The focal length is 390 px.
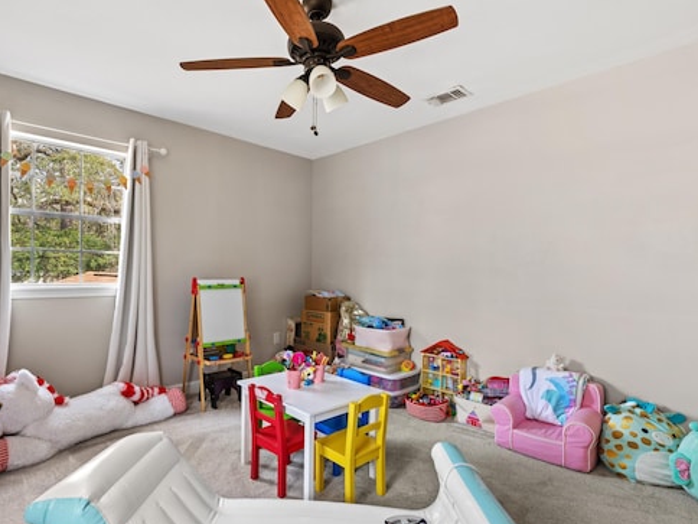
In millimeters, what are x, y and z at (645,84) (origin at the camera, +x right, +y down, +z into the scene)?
(1952, -1180, 2840)

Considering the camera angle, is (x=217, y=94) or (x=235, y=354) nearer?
(x=217, y=94)

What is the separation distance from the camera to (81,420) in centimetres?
253

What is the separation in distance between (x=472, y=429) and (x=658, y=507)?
118cm

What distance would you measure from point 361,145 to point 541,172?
1.93 meters

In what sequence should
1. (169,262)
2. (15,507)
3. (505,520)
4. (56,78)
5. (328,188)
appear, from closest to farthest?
(505,520), (15,507), (56,78), (169,262), (328,188)

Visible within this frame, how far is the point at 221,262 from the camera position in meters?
4.02

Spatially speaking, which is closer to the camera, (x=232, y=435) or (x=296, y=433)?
(x=296, y=433)

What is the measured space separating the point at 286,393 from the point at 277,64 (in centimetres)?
185

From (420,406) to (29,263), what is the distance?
3.44 metres

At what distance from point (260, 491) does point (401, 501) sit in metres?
0.79

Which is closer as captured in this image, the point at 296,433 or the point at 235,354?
the point at 296,433

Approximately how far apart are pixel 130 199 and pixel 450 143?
297 cm

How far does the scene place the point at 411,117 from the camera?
3740 mm

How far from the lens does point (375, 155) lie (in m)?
4.31

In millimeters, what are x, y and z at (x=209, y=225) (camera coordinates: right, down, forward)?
(-1466, -376, 3918)

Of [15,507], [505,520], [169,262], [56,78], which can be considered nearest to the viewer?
[505,520]

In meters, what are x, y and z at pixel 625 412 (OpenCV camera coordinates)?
(1.75, 0.97, 2.66)

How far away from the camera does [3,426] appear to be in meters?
2.24

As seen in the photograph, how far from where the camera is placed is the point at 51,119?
2.89 metres

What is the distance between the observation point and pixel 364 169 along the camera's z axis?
442 centimetres

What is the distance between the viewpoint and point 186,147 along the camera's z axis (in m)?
3.74

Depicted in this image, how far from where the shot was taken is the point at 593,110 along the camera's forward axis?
3.02m
